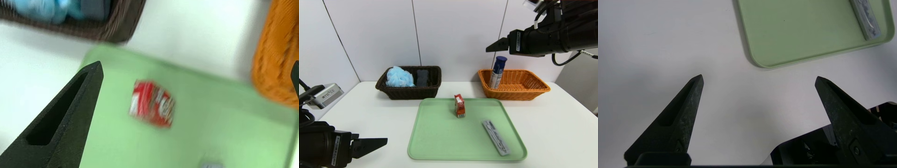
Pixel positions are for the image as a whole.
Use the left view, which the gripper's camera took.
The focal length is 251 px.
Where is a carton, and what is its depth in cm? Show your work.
Pixel: (151, 103)
Endpoints: (149, 123), (155, 84)
Span in the image = √((155 - 149)² + (123 - 84)²) = 39 px
Actual span ≈ 5.5 cm
Depth = focal length × actual span / span in the image = 251 × 5.5 / 39 = 35.4 cm
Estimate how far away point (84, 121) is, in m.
0.096
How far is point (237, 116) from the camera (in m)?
0.386
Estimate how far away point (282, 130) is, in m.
0.364
